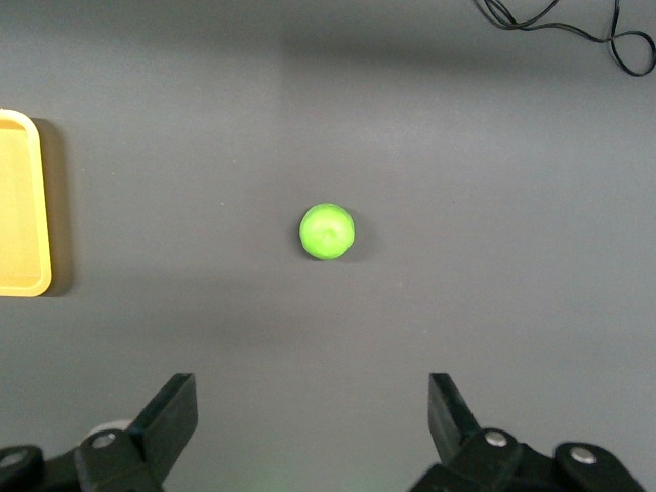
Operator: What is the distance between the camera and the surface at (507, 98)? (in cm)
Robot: Roughly 56.4 centimetres from the viewpoint.
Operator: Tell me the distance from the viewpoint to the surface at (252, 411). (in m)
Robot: The depth is 0.655 metres.
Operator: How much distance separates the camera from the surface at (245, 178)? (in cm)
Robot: Roughly 58.3 centimetres.
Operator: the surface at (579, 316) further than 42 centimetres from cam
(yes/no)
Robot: yes
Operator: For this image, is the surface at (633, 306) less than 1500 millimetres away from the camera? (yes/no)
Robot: yes
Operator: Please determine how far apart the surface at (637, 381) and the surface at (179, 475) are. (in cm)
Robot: About 78.5 centimetres apart.
